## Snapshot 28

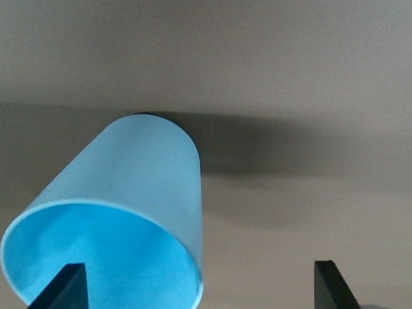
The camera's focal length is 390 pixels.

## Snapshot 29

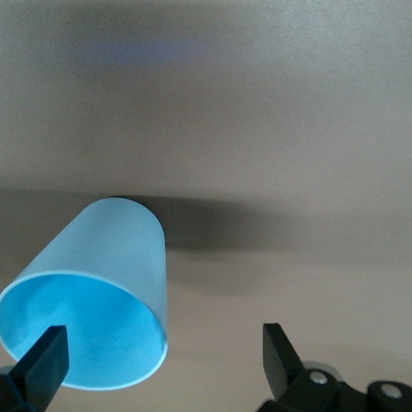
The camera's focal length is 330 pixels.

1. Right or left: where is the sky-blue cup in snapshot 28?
left
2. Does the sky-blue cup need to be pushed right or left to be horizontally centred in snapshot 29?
right
